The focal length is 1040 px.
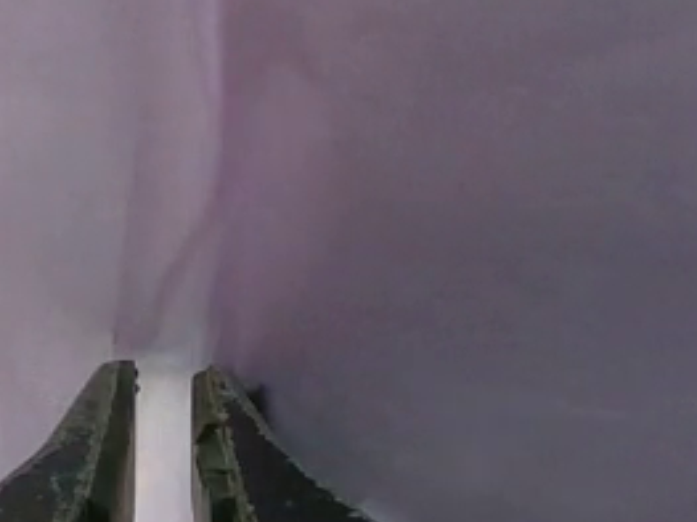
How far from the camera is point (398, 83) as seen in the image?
4.83 inches

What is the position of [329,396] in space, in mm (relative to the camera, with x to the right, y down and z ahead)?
(-3, 18, 143)

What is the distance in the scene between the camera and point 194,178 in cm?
14.4

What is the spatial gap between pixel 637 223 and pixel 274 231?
4.6cm

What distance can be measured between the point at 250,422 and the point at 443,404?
28 millimetres

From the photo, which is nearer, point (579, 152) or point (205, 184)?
point (579, 152)

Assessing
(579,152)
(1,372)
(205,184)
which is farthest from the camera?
(1,372)

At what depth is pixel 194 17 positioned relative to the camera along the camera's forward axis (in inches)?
5.24

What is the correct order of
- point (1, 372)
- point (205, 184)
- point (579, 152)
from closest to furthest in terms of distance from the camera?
point (579, 152)
point (205, 184)
point (1, 372)

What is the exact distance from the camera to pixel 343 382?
5.55 inches

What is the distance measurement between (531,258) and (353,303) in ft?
0.080

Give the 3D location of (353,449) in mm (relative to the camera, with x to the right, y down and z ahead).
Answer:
(0, 26, 143)

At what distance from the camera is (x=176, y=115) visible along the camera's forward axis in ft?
0.465

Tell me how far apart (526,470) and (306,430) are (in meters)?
0.031

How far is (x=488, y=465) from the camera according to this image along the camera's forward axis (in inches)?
5.29

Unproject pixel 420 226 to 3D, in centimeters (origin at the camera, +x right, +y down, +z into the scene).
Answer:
(0.8, -0.4, 12.8)

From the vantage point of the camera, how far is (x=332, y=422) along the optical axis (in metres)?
0.144

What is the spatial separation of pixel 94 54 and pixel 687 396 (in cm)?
8.8

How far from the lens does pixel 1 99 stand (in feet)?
0.504

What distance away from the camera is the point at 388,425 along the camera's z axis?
0.139 metres

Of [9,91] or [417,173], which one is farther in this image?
[9,91]

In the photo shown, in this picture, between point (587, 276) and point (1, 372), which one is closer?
point (587, 276)
